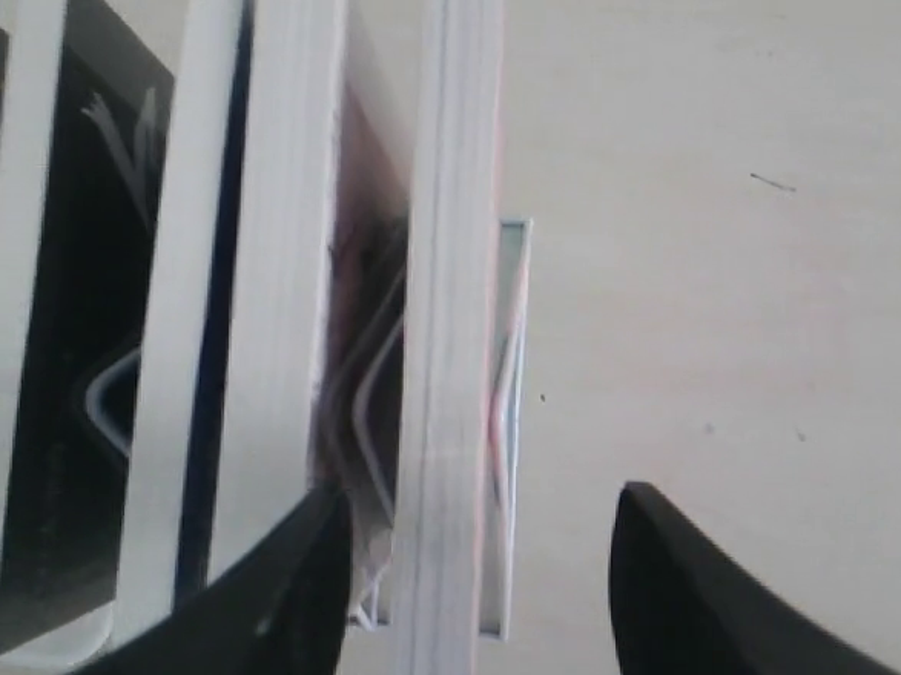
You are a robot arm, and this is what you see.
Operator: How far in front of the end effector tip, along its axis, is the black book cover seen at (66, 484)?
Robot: 52 mm
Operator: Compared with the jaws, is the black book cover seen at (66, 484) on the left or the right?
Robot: left
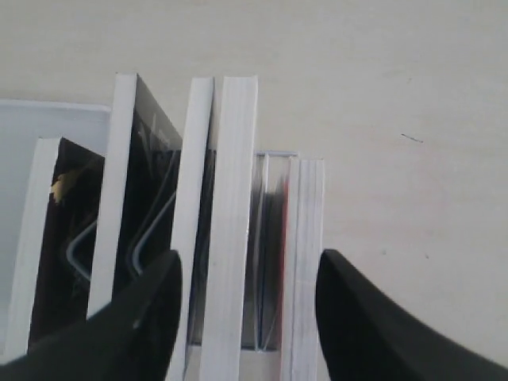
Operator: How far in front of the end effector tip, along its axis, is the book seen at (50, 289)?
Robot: 64 mm
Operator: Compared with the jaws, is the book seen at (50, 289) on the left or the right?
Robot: left
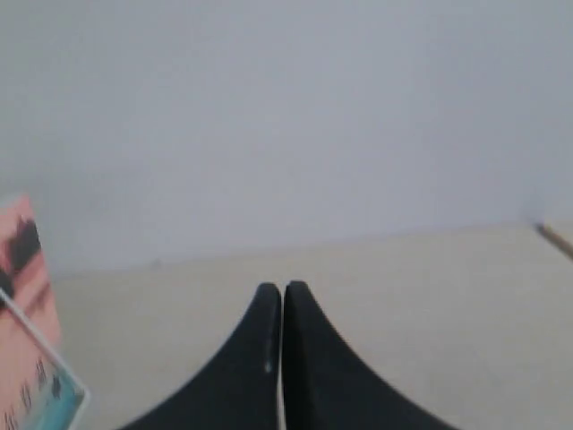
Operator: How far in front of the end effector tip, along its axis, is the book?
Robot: 207 mm
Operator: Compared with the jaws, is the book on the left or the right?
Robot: left
